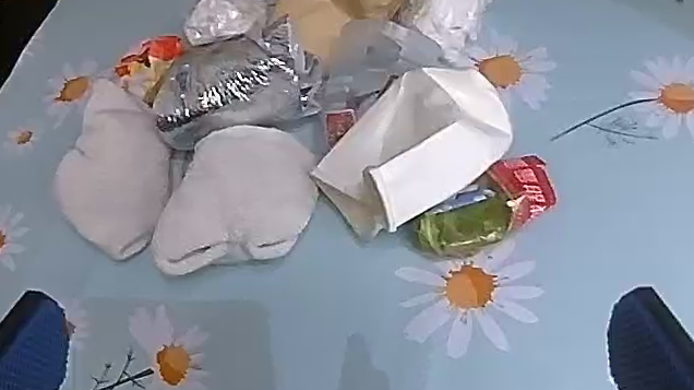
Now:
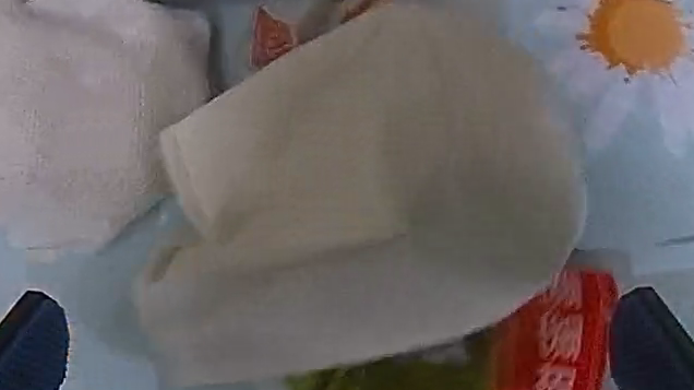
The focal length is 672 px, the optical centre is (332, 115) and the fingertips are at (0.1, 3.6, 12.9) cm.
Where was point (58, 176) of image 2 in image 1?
[273, 200]
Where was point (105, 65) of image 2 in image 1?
[269, 150]
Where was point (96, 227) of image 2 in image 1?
[299, 220]
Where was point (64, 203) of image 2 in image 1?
[280, 211]
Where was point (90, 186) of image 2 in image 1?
[290, 201]
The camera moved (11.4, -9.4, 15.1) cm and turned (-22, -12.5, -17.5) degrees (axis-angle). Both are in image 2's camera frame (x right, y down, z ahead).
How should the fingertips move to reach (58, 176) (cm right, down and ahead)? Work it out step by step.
Match in image 1: (273, 200)
Lens distortion: large, but it mostly cancels out here
Corrected for the turn = (273, 200) rotated by (22, 12.5, 17.5) degrees = (437, -59)
Disparity in x = 437 - 58 = 379 px
Pixels from centre = 437 - 332 = 105 px
Depth = (focal length * move right - pixels from centre * move ahead) / disparity = (672 * 11.4 - 105 * 15.1) / 379 = (7660.8 - 1585.5) / 379 = 6075.3 / 379 = 16.0 cm
Right of the camera: about -7.0 cm
Down from the camera: about 1.6 cm
Offset = (right, down, depth) - fingertips = (-7.0, 1.6, 16.0) - (0.1, 3.6, 12.9) = (-7.1, -2.0, 3.1) cm
Between the fingers? no
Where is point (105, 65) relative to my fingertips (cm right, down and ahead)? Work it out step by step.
Match in image 1: (269, 150)
Lens distortion: small
Corrected for the turn = (269, 150) rotated by (22, 12.5, 17.5) degrees = (450, -113)
Disparity in x = 450 - 105 = 345 px
Pixels from centre = 450 - 332 = 118 px
Depth = (focal length * move right - pixels from centre * move ahead) / disparity = (672 * 11.4 - 118 * 15.1) / 345 = (7660.8 - 1781.8) / 345 = 5879 / 345 = 17.0 cm
Right of the camera: about -6.0 cm
Down from the camera: about -1.3 cm
Offset = (right, down, depth) - fingertips = (-6.0, -1.3, 17.0) - (0.1, 3.6, 12.9) = (-6.1, -4.9, 4.1) cm
Between the fingers? no
